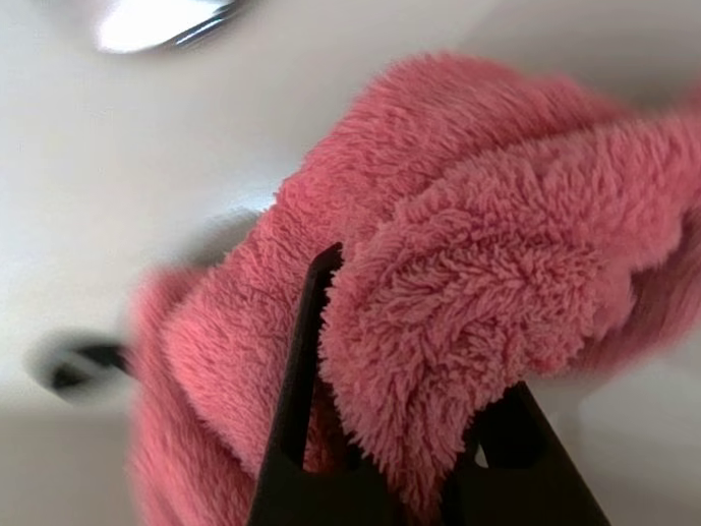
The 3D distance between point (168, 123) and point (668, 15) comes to 0.15 metres.
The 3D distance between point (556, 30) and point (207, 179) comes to 0.11 metres.
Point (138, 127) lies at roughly 0.22 metres from the camera.
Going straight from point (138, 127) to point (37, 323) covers 0.08 metres.
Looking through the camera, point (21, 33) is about 0.21 metres away.
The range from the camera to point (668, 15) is 0.16 metres.
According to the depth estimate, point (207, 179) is 0.22 metres from the camera.
